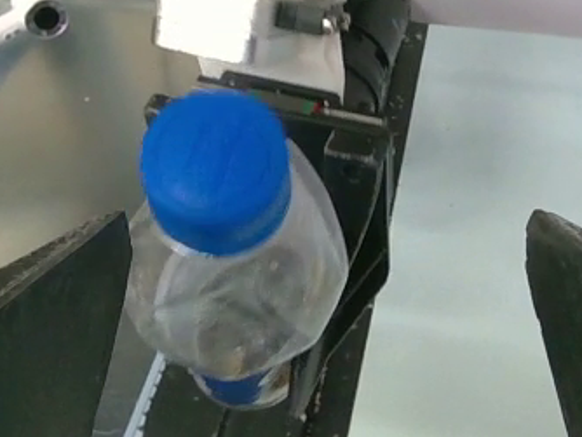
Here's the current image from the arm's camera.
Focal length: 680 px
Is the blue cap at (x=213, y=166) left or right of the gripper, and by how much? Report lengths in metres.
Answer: Maybe 0.022 m left.
